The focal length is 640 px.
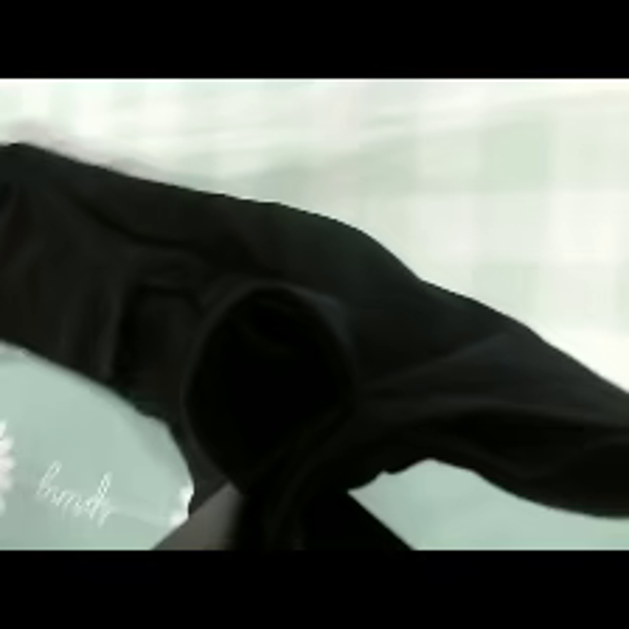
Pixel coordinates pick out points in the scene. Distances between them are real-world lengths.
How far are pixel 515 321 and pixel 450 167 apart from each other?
0.104 metres

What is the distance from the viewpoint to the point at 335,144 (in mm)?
440

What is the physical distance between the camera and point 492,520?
38.1 cm

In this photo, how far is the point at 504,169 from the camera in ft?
1.253

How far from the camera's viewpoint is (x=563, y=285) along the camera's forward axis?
36.5 cm

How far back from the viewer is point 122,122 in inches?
21.34

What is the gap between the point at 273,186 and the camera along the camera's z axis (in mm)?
465

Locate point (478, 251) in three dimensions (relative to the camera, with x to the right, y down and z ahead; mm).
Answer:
(124, -59, 389)

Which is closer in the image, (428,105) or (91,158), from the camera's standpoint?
(428,105)

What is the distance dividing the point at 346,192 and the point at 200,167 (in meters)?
0.129

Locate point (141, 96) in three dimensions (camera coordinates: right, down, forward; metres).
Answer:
(-0.108, -0.208, 0.531)

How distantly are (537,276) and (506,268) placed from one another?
18 mm

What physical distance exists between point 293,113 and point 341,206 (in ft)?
0.260

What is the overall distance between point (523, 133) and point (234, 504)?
31.6cm

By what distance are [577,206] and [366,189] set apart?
0.424ft

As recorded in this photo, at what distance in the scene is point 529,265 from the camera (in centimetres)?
37.4

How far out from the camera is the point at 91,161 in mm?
563

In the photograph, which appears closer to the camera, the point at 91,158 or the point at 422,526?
the point at 422,526

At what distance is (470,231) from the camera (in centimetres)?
39.2

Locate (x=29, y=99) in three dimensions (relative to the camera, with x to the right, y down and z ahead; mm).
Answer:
(-228, -234, 604)

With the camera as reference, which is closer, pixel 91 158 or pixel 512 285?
pixel 512 285
